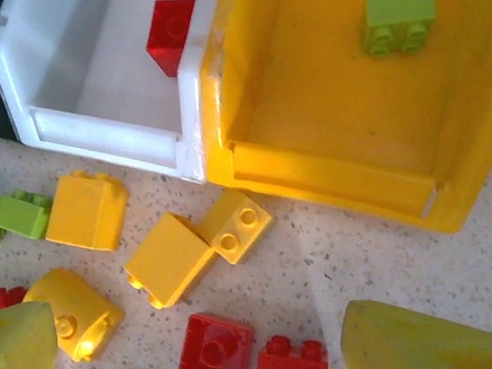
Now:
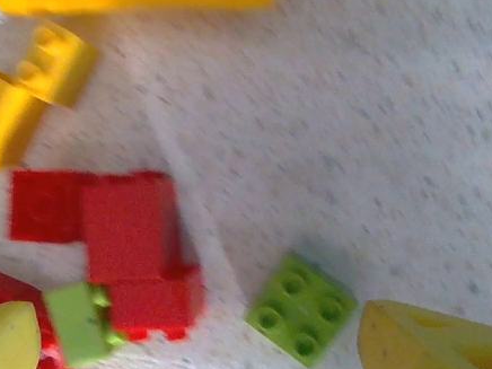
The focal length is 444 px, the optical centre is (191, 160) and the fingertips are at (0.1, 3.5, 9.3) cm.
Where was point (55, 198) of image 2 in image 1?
[224, 348]
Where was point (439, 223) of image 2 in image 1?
out of view
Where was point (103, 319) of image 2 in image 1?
out of view
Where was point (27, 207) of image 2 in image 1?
[198, 350]
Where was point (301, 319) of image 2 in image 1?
out of view
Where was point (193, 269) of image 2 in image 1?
out of view
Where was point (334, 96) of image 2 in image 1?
[490, 313]
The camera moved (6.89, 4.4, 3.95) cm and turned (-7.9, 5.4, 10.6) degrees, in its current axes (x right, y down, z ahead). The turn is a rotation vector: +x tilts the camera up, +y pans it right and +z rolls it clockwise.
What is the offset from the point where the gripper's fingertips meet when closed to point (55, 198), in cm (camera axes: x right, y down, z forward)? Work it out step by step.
Same point in image 1: (224, 348)
Lens distortion: small
Without the rotation = (224, 348) rotated by (7.9, -5.4, -10.6) degrees = (209, 274)
Parallax in x = 209 - 55 = 154 px
Pixels from centre = 209 - 191 = 18 px
Depth = (focal length * move right - pixels from centre * move ahead) / parallax = (444 * 6.89 - 18 * 3.95) / 154 = (3059.16 - 71.1) / 154 = 2988.06 / 154 = 19.4 cm
Right of the camera = (x - centre x) * depth / focal length = (55 - 191) * 19.4 / 444 = -5.9 cm
Down from the camera = (y - centre y) * depth / focal length = (198 - 160) * 19.4 / 444 = 1.7 cm
From the fingertips = (right, down, depth) - fingertips = (-5.9, 1.7, 19.4) - (0.1, 3.5, 9.3) = (-6.0, -1.8, 10.1) cm
Would closing now pinch that exact spot? no
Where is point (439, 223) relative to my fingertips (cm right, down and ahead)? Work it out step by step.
Same point in image 1: out of view, so can't triangulate
Estimated depth: about 17.4 cm
Right of the camera = (x - centre x) * depth / focal length = (439 - 191) * 17.4 / 444 = 9.7 cm
Down from the camera = (y - centre y) * depth / focal length = (223 - 160) * 17.4 / 444 = 2.5 cm
From the fingertips = (right, down, depth) - fingertips = (9.7, 2.5, 17.4) - (0.1, 3.5, 9.3) = (9.6, -1.0, 8.1) cm
Would closing now pinch that exact spot? no
